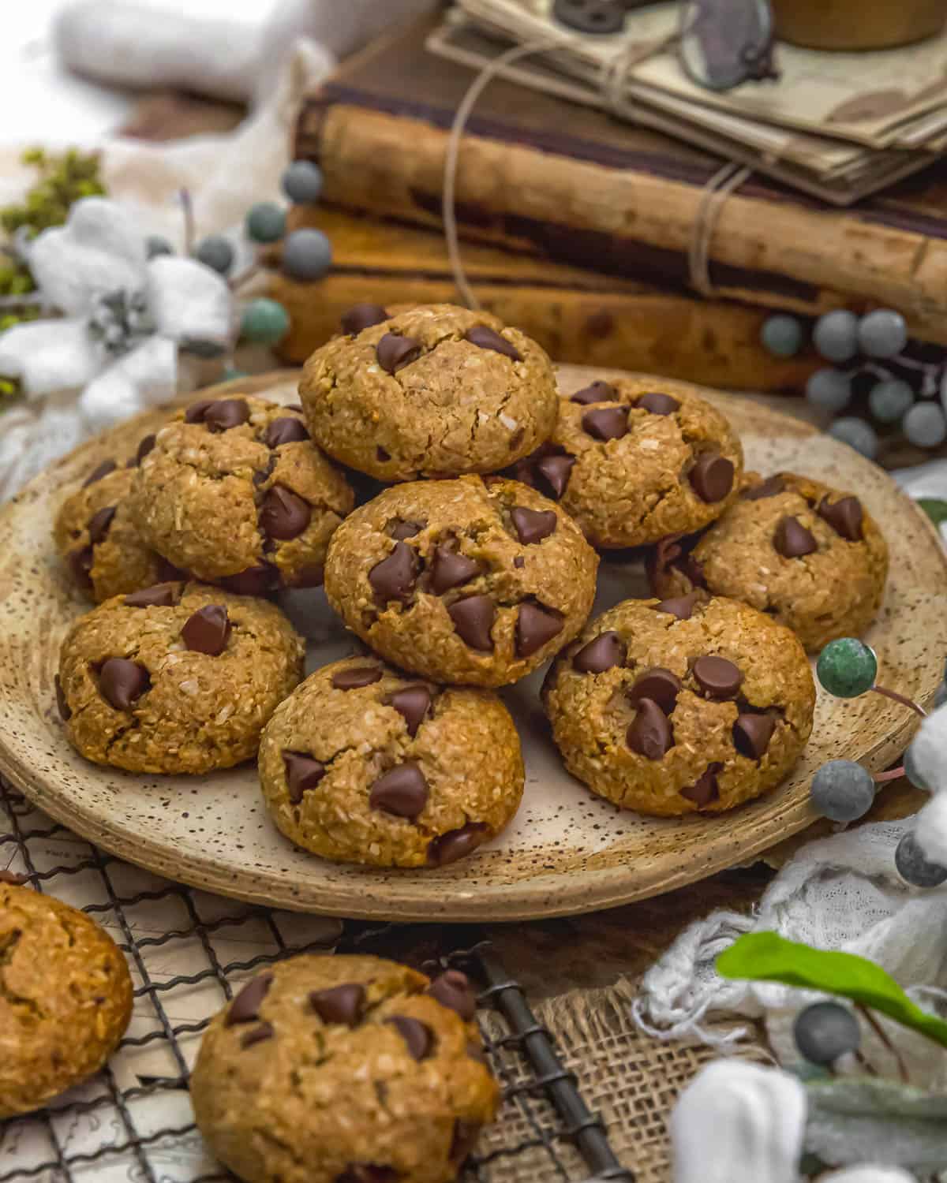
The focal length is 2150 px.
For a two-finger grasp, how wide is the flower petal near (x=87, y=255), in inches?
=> 0.8 inches.
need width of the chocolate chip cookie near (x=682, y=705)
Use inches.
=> 2.0 inches.
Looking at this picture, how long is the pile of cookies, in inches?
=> 6.2 inches.
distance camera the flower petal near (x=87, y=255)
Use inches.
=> 21.7 inches.
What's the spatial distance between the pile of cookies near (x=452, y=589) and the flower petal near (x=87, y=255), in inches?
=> 7.5 inches.
